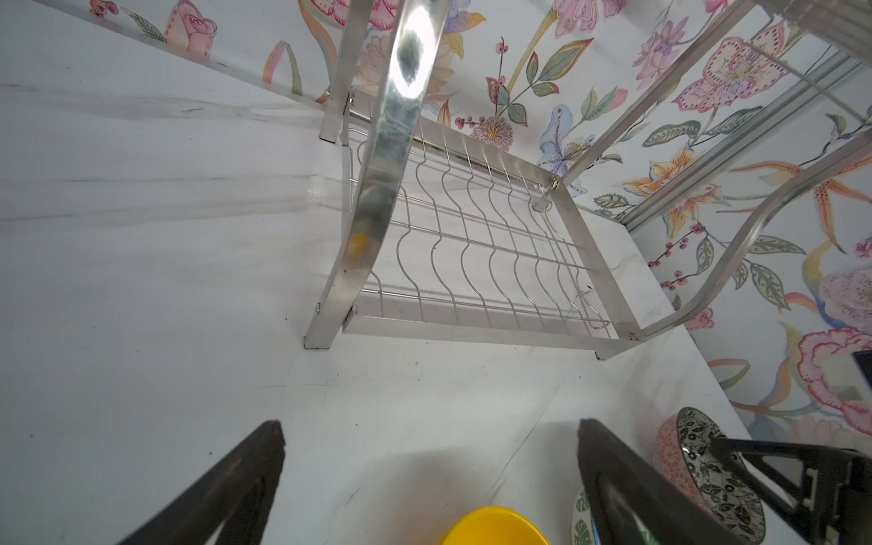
What's the along-axis gap between the gripper tips and the patterned bowl at (686, 462)?
=> 12.4 cm
How far forward, along the gripper's axis, is the dish rack at (470, 258) from the tips of the jaws?
=> 29.5 cm
Does the end effector have to travel left to line up with the patterned bowl at (686, 462)? Write 1 for yes and 0 for no.
=> 0
Based on the hand-eye camera, up or down to aim at the patterned bowl at (686, 462)?
=> down
The dish rack at (470, 258), left of the hand or right of it?
=> right
